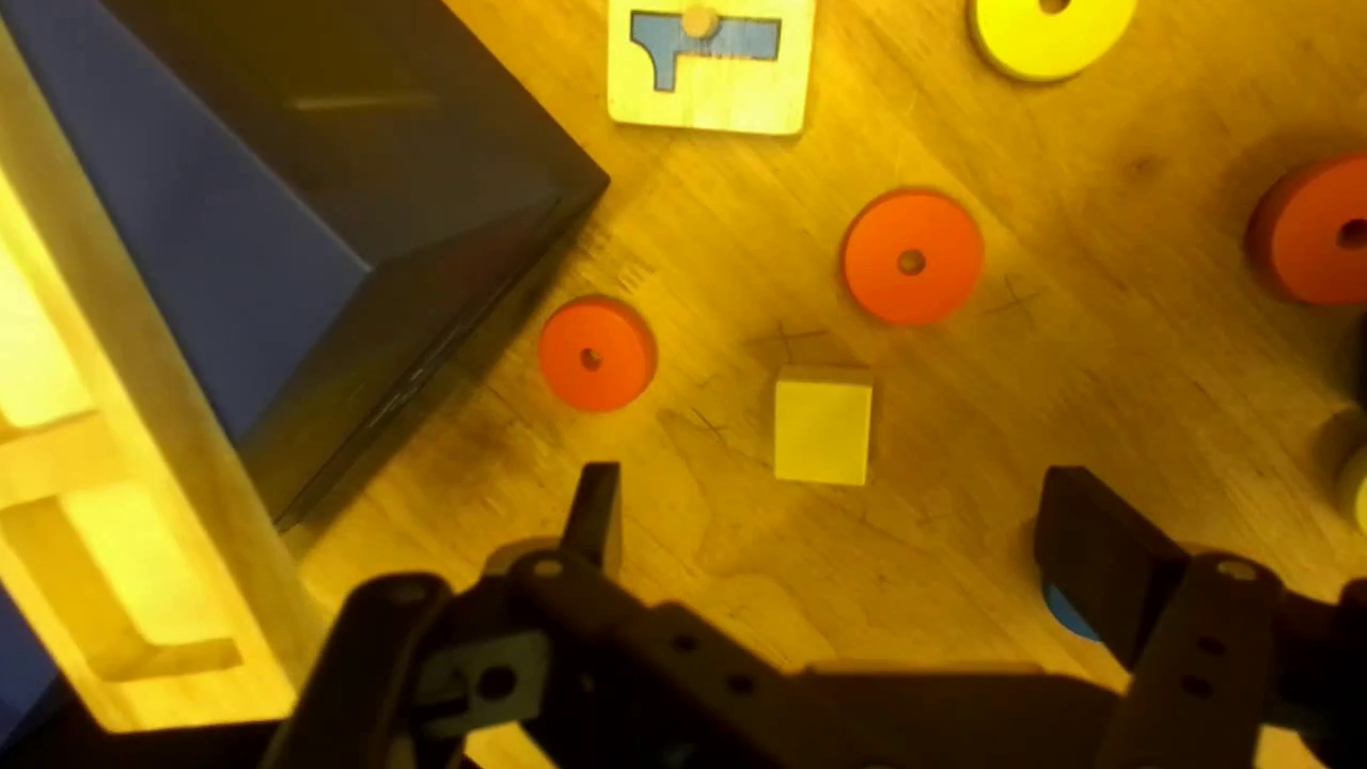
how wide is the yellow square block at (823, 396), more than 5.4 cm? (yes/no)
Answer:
no
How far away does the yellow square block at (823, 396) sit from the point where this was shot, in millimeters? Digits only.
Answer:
225
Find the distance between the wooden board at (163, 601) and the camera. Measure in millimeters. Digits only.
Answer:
155
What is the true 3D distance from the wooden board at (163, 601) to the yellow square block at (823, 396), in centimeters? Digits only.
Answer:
16.4
